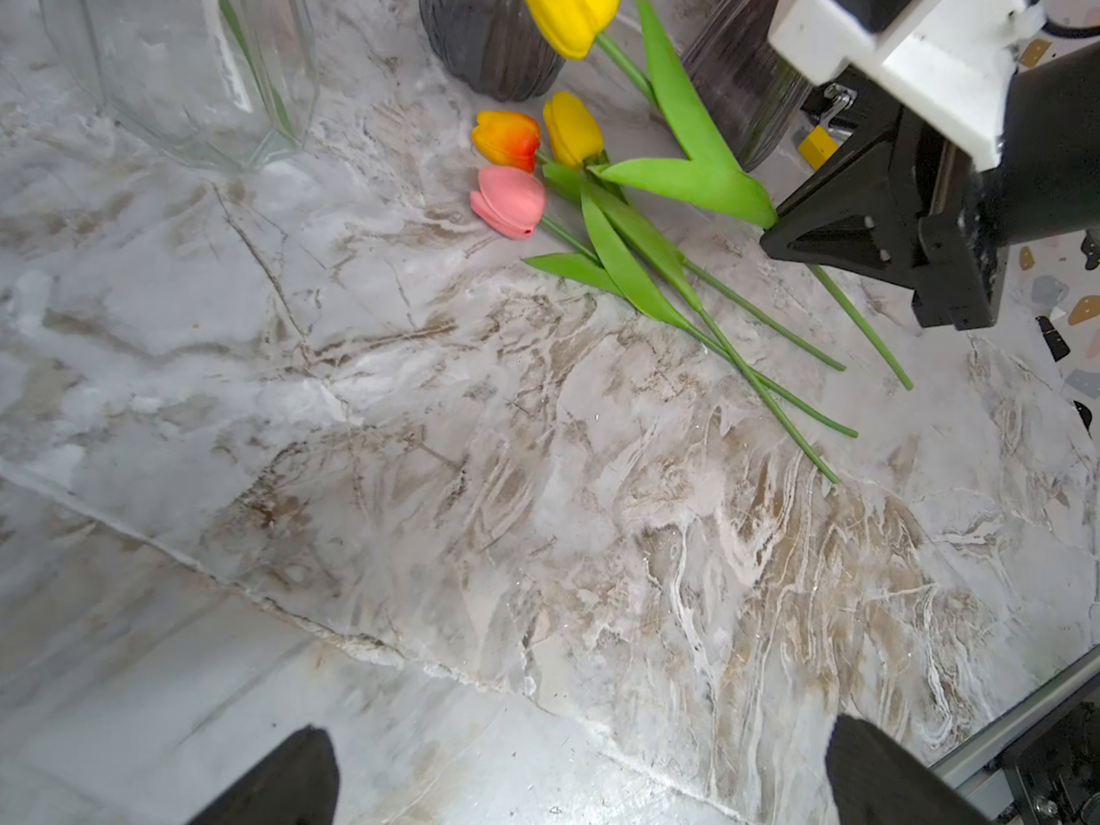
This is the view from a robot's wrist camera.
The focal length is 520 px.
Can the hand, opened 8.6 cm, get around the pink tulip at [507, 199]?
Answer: yes
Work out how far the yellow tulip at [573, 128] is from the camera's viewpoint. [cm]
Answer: 31.9 cm
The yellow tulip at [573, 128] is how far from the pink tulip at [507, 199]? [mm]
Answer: 64 mm
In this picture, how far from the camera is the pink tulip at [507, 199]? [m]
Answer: 0.303 m
